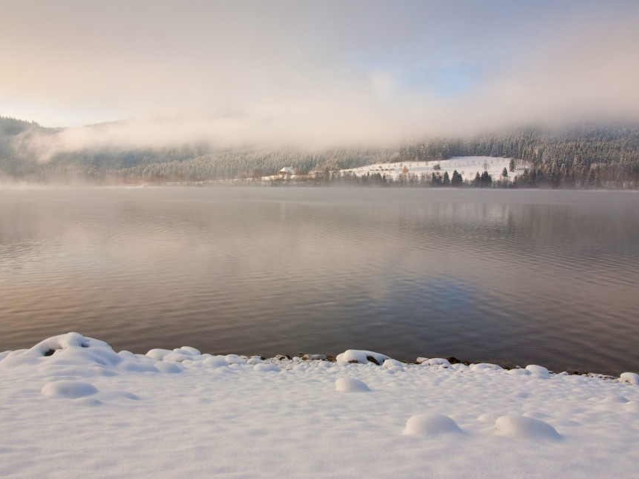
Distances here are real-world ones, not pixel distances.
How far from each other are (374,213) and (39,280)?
198 ft

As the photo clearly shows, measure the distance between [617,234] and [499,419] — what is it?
5151 centimetres

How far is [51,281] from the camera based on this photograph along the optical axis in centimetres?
2394

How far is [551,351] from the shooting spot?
15800mm

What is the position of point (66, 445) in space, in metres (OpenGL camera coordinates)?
(-3.37, -2.73, -5.52)

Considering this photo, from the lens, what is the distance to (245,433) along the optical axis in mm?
6589

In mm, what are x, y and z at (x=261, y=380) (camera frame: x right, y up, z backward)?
(-1519, -3698, -10979)

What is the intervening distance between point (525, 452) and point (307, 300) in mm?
15788

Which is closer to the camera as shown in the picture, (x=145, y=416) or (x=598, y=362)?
(x=145, y=416)

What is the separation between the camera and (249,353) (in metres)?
15.0

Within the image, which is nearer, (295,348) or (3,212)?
(295,348)

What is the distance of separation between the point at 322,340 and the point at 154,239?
31.1 metres

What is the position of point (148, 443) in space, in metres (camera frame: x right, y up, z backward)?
(-2.39, -2.86, -5.85)

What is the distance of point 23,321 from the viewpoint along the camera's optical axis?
57.9ft

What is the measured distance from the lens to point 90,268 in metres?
27.9

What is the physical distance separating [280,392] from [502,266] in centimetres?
2513

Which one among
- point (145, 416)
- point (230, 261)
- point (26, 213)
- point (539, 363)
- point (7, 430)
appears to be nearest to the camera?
point (7, 430)

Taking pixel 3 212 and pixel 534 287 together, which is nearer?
pixel 534 287

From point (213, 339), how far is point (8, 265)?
20505 mm

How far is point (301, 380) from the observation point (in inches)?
445

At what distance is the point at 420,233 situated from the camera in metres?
48.7

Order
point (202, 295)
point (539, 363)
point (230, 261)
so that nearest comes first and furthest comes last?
point (539, 363), point (202, 295), point (230, 261)

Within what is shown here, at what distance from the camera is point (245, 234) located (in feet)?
154
